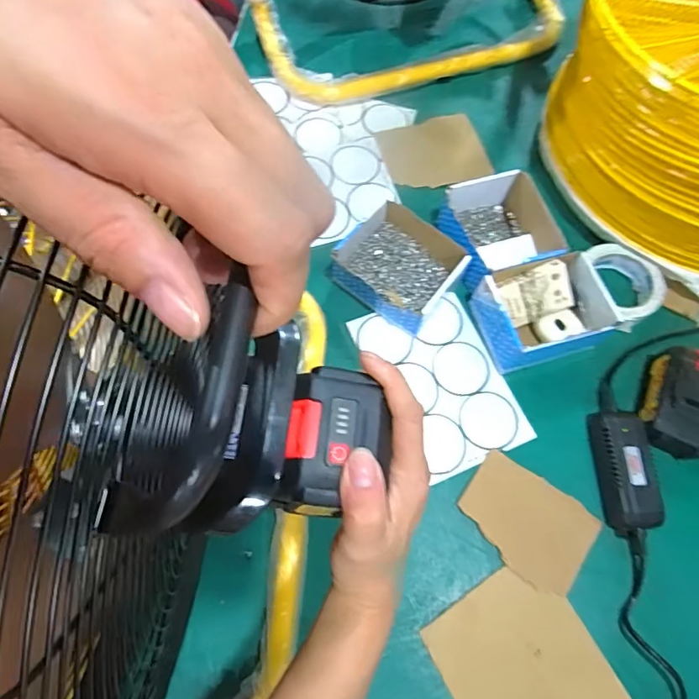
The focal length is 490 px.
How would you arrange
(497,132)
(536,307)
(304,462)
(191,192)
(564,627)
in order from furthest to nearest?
1. (497,132)
2. (536,307)
3. (564,627)
4. (304,462)
5. (191,192)

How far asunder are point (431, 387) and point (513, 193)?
28.6 cm

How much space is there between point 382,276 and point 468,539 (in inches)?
12.59

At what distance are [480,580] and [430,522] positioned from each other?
0.244 feet

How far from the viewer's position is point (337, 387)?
26.8 cm

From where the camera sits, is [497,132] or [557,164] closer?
[557,164]

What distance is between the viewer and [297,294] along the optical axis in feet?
0.44

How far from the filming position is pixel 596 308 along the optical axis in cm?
58.8

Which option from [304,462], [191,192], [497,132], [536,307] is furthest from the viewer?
[497,132]

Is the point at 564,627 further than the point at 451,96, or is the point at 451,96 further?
the point at 451,96

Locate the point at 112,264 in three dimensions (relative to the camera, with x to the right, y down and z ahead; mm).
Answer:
(-54, -20, 113)

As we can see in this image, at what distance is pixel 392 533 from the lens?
0.26 meters

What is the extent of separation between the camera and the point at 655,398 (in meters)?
0.55

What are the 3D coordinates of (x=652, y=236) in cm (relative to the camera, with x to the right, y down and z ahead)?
(37.7, -14.1, 60.9)

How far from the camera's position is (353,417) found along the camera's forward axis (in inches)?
10.29

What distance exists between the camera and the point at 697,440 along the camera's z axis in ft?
1.74

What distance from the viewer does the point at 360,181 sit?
68.6cm

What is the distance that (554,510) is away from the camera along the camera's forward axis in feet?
1.76

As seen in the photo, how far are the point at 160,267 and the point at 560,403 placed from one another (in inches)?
22.13

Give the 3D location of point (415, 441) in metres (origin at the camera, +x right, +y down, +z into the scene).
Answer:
(0.036, 0.051, 0.270)

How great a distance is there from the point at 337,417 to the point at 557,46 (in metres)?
0.82

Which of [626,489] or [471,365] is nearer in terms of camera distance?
[626,489]

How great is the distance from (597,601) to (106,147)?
2.033 feet
